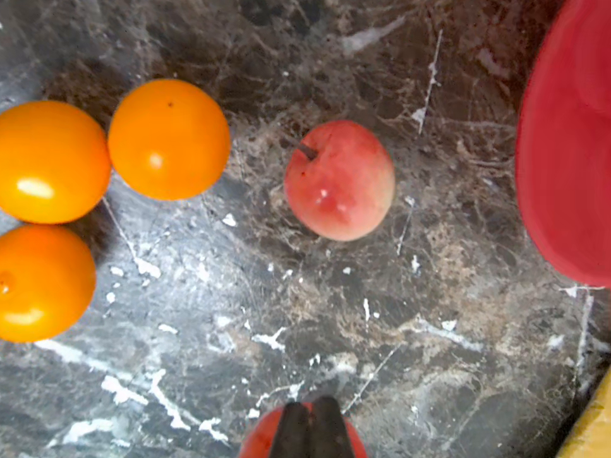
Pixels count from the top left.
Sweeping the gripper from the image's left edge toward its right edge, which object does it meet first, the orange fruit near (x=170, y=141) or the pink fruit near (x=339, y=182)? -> The orange fruit.
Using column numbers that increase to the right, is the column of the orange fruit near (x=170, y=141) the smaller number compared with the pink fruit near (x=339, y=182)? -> Yes.
